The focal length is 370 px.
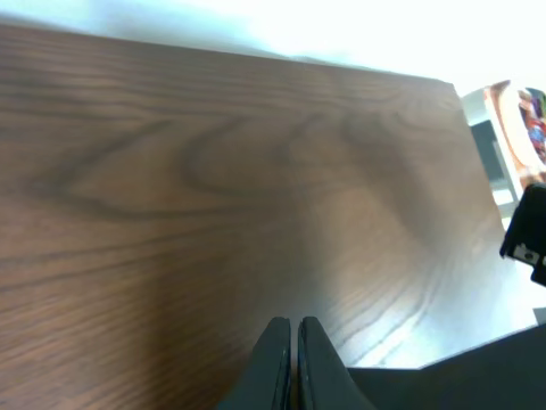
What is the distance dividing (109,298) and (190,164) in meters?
0.115

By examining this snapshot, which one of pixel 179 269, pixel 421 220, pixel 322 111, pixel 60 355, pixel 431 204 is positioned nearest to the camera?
pixel 60 355

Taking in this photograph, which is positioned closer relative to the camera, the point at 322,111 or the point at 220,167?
the point at 220,167

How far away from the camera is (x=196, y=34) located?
0.319m

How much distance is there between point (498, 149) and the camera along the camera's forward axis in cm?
110.1

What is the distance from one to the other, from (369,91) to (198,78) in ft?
0.996

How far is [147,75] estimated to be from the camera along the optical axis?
28.6cm

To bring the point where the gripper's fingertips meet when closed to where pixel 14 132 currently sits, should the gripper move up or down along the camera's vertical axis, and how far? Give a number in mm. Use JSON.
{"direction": "up", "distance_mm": 75}

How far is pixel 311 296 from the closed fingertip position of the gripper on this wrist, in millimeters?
258

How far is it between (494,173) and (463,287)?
0.684 metres

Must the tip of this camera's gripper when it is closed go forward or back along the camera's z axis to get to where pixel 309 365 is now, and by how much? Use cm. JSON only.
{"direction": "back", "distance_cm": 2.8}

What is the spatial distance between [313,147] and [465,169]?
19.86 inches

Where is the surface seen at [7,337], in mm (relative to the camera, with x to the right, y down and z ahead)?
(-133, 66, 190)

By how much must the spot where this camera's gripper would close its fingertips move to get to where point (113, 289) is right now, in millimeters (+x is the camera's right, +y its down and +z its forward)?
(-101, 18, 134)

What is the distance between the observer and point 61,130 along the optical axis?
23.3 cm

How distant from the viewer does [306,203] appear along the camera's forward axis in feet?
1.232

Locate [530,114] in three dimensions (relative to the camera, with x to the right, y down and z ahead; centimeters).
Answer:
(82.3, -28.9, 112.9)

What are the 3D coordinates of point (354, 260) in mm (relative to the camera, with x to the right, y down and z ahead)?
(91, 61, 407)

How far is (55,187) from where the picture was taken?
0.223 metres

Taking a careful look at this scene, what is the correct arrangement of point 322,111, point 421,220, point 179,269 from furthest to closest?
point 421,220
point 322,111
point 179,269

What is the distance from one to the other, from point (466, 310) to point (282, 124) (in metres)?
0.445

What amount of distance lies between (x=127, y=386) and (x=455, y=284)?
52.0 centimetres

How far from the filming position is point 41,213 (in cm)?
21.4

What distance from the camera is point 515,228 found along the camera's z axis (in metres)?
0.269

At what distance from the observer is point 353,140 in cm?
47.0

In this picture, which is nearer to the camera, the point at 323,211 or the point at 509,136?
the point at 323,211

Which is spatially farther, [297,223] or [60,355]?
[297,223]
